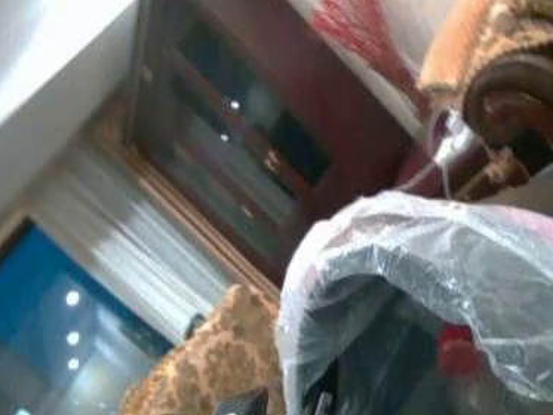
[request] How much farther from the viewer is the point at [178, 135] than the point at [435, 22]? I need it in m.
[reply] 1.05 m.
[request] If you measured straight from the point at [487, 122] to the point at [178, 135] with a ruler, what would you get? I need it in m.
[reply] 2.41 m.
[request] Tell which is farther away: the point at [122, 273] or the point at [530, 61].
[reply] The point at [122, 273].
[request] Under 1 m from the camera, the point at [487, 122]? Answer yes or no.
[reply] No.
[request] So how far away from us is the point at [52, 188] in this picture? I need it in m.
[reply] 3.81 m.
[request] What's the range from the camera to the point at [52, 304]? I need it in m.
[reply] 3.61 m.
